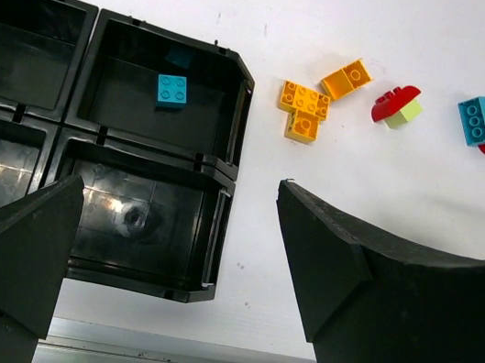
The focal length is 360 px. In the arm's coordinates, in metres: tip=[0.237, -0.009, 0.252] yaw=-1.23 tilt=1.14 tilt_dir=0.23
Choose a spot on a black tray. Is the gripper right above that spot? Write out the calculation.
Black tray: pixel (150, 235)
Going straight down, the gripper lands at: (130, 215)
Error right in the image ≈ 0.022 m
Error up in the image ≈ -0.019 m
Image right, in the arm's axes = (cos(yaw), sin(yaw)) = (cos(-1.23), sin(-1.23)) = (0.334, -0.942)
Image up, in the arm's axes = (-sin(yaw), cos(yaw)) = (0.942, 0.334)
Move = error right × image right + error up × image up = 0.022 × (0.334, -0.942) + (-0.019) × (0.942, 0.334) = (-0.011, -0.027) m
Target = tip + move = (0.237, -0.009) + (-0.011, -0.027) = (0.226, -0.036) m
Distance to move = √((-0.011)² + (-0.027)²) = 0.029 m
Lined up (within 0.02 m)? 0.029 ≥ 0.02, so no
